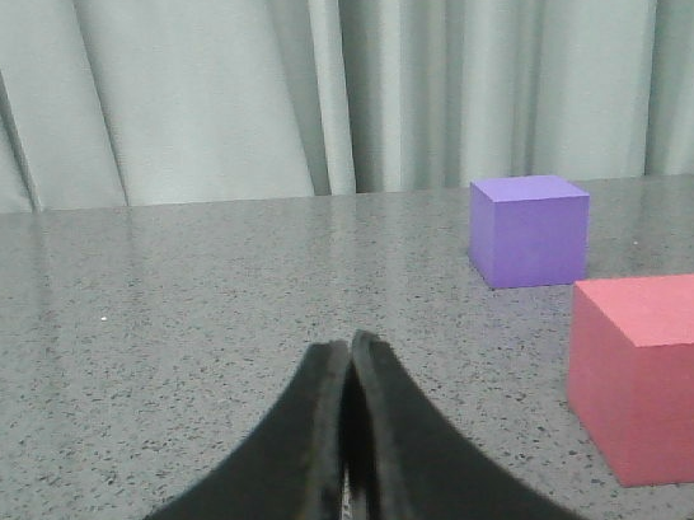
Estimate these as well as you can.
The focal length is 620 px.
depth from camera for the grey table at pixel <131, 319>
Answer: about 0.397 m
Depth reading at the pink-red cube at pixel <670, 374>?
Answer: about 0.219 m
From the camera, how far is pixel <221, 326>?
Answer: about 0.380 m
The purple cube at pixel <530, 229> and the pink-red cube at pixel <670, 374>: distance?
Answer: about 0.185 m
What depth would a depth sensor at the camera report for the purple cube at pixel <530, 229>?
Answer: about 0.394 m
